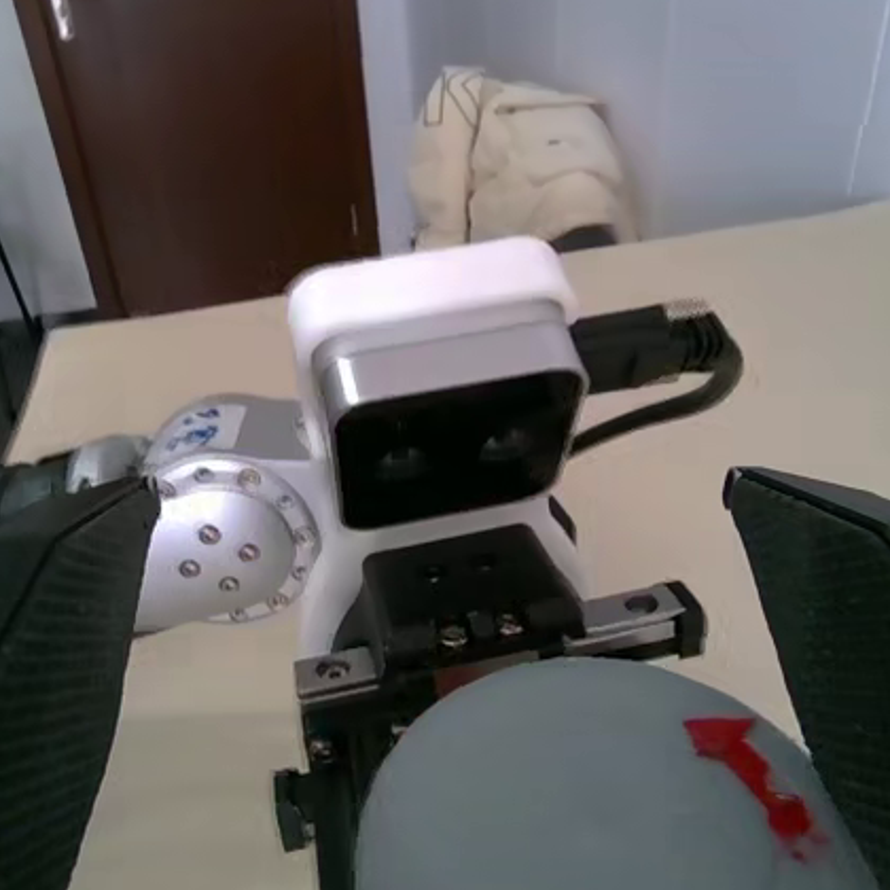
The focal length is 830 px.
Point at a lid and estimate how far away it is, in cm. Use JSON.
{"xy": [609, 791], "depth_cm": 8.4}
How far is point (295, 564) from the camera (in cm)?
23.4
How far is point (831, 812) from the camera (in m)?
0.08
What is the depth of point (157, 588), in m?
0.23
